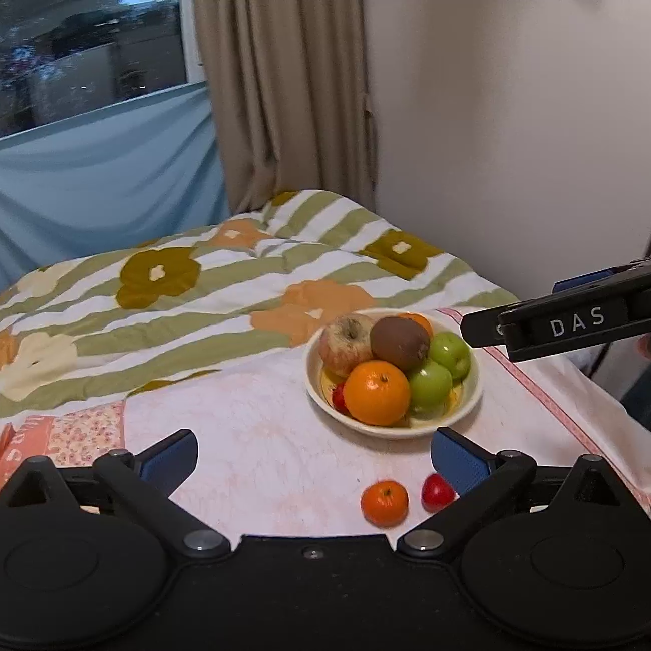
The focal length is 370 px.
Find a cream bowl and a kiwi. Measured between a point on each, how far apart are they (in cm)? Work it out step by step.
Cream bowl: at (468, 400), depth ≈ 34.7 cm
Kiwi: at (400, 343), depth ≈ 33.7 cm
Gap in the image plane ≈ 9.4 cm
Depth gap = 34.7 − 33.7 = 1.0 cm
Total distance = √(gap in the image plane² + depth gap²) = √(9.4² + 1.0²) = 9.5 cm
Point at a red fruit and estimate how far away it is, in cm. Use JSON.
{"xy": [436, 493], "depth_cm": 28.5}
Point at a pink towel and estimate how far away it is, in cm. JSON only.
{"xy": [246, 426], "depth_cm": 37.9}
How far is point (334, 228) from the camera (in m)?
1.158
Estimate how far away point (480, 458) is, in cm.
10.2
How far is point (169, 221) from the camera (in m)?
1.430
